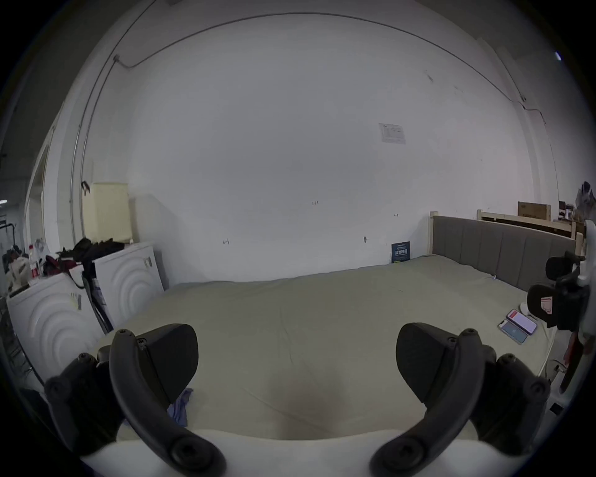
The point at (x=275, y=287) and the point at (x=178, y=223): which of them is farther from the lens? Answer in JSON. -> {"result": "point at (x=178, y=223)"}
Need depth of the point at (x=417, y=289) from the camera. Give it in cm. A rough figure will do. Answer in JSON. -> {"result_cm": 71}
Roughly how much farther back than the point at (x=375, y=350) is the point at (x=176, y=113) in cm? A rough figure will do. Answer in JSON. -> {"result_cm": 56}
